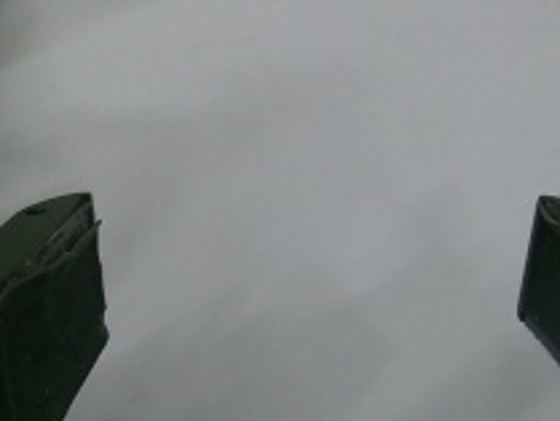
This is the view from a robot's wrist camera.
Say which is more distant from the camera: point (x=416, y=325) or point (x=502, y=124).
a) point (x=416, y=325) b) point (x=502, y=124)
b)
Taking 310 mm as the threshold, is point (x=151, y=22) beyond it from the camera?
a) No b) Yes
a)
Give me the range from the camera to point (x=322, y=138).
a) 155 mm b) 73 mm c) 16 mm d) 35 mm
a)
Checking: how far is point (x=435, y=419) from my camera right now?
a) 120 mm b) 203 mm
a)
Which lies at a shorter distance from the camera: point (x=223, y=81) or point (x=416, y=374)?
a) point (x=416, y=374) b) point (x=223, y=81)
a)
